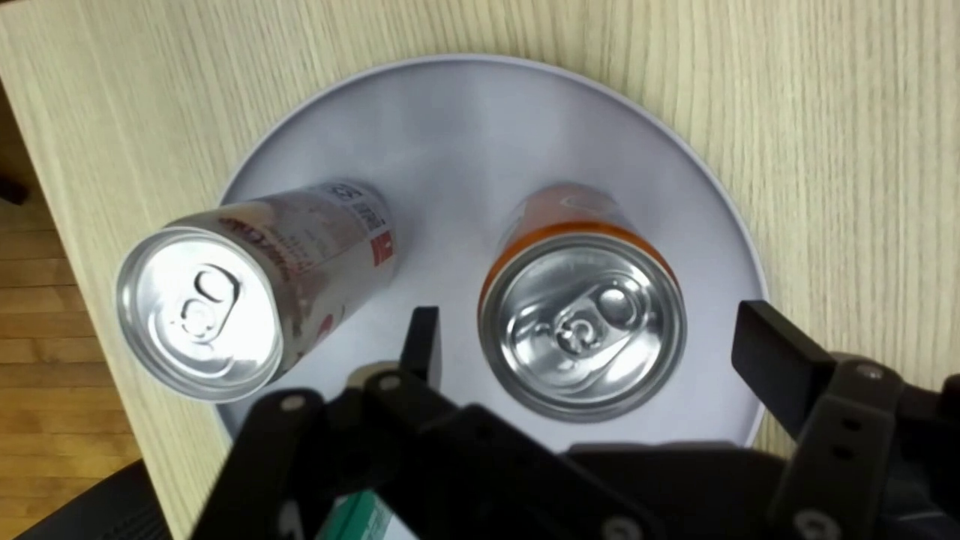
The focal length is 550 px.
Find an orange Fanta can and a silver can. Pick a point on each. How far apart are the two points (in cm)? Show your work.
Orange Fanta can: pixel (581, 330), depth ≈ 14.5 cm
Silver can: pixel (308, 263), depth ≈ 17.0 cm
Difference in the image plane ≈ 8.2 cm
Depth difference = 17.0 - 14.5 = 2.5 cm
Total distance = √(difference in the image plane² + depth difference²) = √(8.2² + 2.5²) = 8.6 cm
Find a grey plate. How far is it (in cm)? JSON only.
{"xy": [449, 120], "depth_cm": 23.5}
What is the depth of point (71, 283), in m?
1.16
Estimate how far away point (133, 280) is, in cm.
15.9
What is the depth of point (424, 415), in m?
0.10
